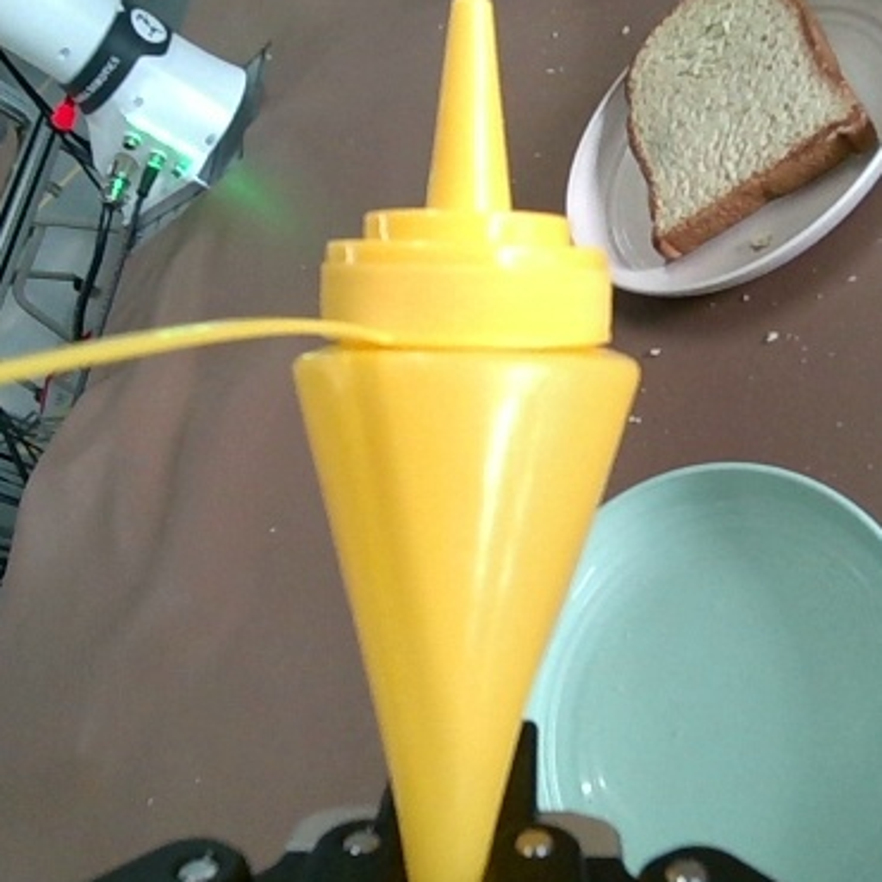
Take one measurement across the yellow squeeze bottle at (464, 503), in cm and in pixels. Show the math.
Physical size ≈ 3.4 cm
Opposite edges: (316, 463), (585, 536)
Size in pixels = √((585 - 316)² + (536 - 463)²) = 279 px
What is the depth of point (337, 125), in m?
0.828
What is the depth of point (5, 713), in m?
0.770
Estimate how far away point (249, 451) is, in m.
0.687
